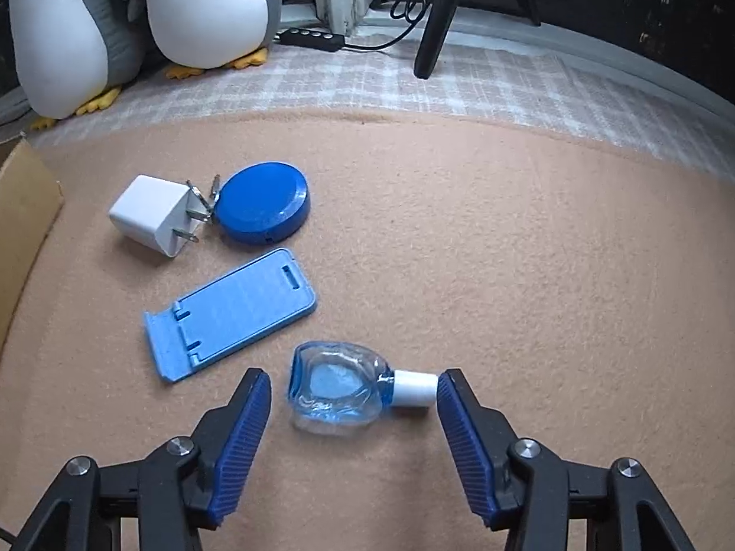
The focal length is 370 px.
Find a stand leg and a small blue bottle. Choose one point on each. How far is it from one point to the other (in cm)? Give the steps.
Stand leg: at (428, 56), depth ~ 24.8 cm
Small blue bottle: at (342, 384), depth ~ 13.2 cm
Offset across the image ~ 22.8 cm
Depth offset = 24.8 - 13.2 = 11.6 cm
Distance = sqrt(offset across the image**2 + depth offset**2) = sqrt(22.8**2 + 11.6**2) = 25.6 cm
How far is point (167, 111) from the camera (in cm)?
25.9
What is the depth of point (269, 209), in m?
0.175
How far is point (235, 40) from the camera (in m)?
0.257
